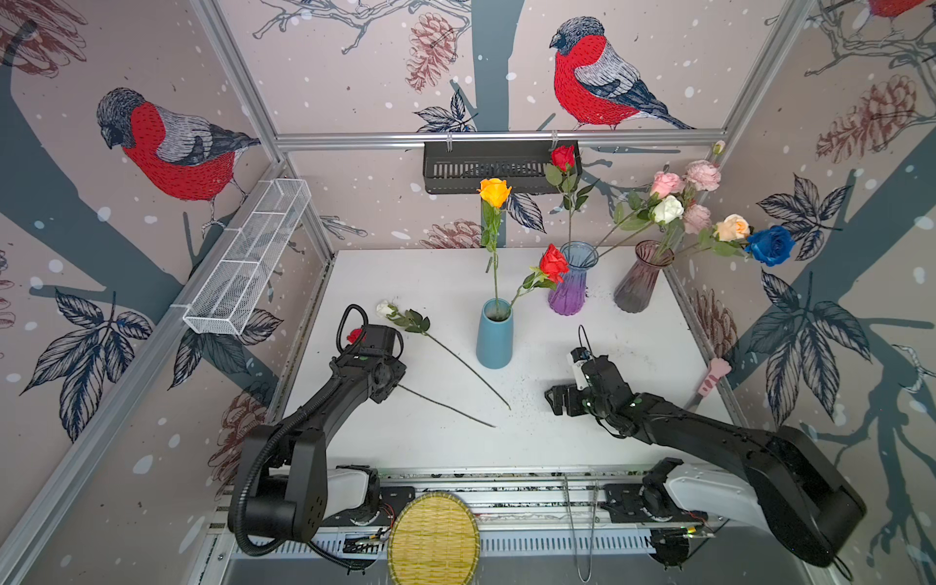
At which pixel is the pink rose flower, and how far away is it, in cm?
(664, 185), 77.5 cm
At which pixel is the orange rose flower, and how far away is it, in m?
(493, 192), 0.733 m
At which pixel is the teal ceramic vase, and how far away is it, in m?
(495, 338), 0.853 m
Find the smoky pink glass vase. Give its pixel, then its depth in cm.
(634, 289), 101.4 cm
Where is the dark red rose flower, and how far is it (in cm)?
(561, 172), 86.8 cm
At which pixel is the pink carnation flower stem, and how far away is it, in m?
(696, 218), 0.863 m
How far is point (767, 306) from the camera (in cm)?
82.2
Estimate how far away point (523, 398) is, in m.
0.900
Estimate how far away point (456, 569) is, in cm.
66.6
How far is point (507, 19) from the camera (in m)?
0.800
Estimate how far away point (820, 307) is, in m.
0.689
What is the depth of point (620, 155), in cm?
102.7
